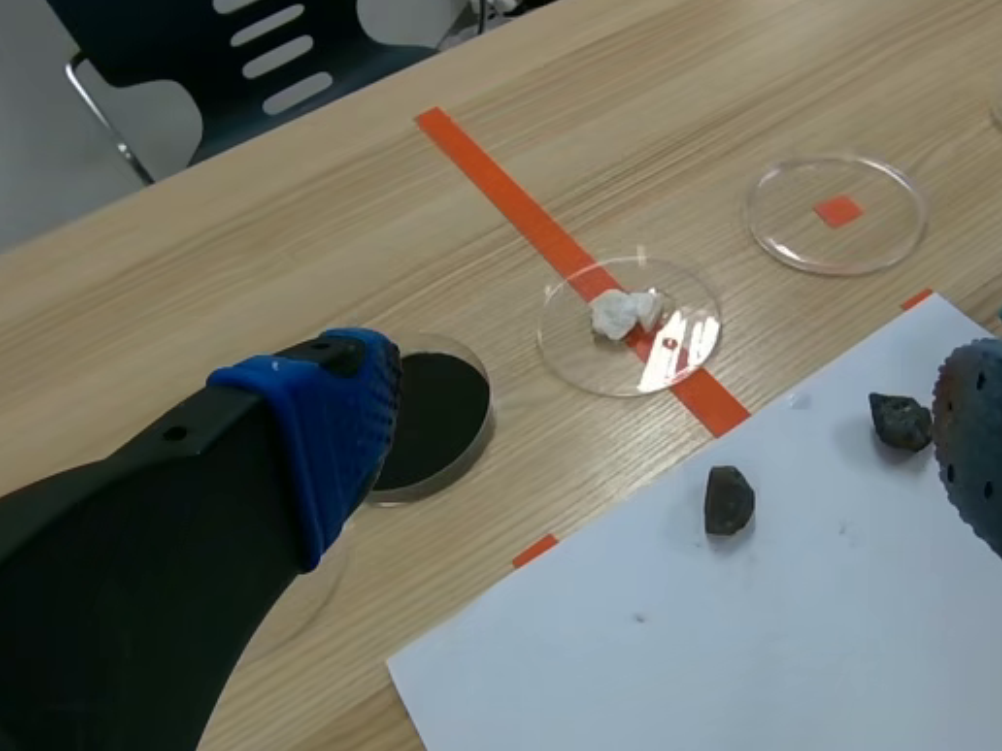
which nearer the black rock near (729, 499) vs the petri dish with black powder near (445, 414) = black rock
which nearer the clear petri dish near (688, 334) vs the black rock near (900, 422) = black rock
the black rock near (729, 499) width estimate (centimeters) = 1.9
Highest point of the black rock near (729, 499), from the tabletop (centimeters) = 2.0
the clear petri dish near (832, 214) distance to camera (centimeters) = 40.9
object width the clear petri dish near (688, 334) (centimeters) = 9.0
